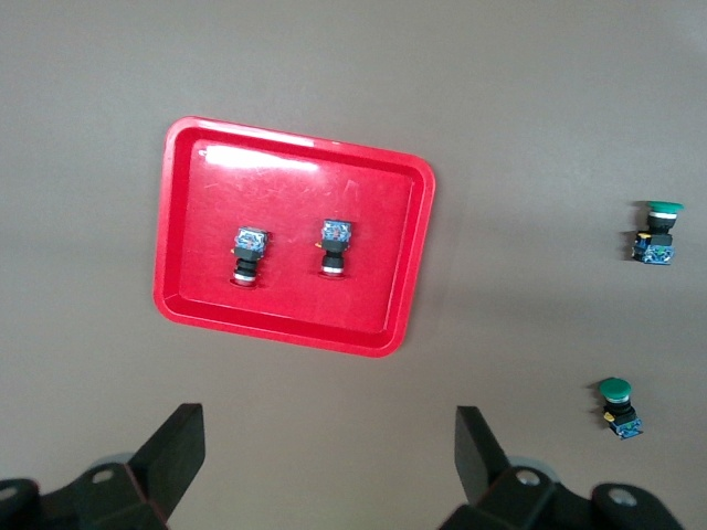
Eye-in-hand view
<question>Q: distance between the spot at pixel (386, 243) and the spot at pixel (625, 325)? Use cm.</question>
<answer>35.1 cm.</answer>
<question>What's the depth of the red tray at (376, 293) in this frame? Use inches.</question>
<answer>22.9 in.</answer>
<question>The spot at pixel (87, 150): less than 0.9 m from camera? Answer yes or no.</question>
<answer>Yes.</answer>
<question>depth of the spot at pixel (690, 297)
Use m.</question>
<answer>0.577 m.</answer>
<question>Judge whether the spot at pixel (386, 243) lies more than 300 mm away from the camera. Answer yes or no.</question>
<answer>Yes.</answer>
